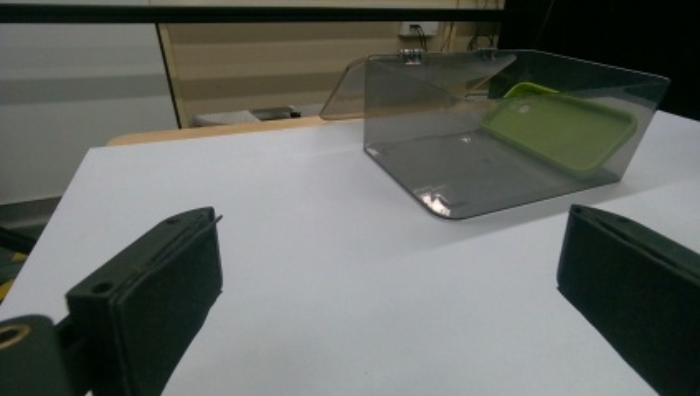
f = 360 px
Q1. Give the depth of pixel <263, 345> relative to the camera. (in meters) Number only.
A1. 0.183

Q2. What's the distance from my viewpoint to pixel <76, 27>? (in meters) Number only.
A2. 1.087

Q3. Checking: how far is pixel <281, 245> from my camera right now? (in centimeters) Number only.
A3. 25.4

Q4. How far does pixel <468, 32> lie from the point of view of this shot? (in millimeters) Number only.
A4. 1609

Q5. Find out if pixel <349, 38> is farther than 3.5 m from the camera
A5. No.

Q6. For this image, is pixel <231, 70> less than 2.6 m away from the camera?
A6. Yes.

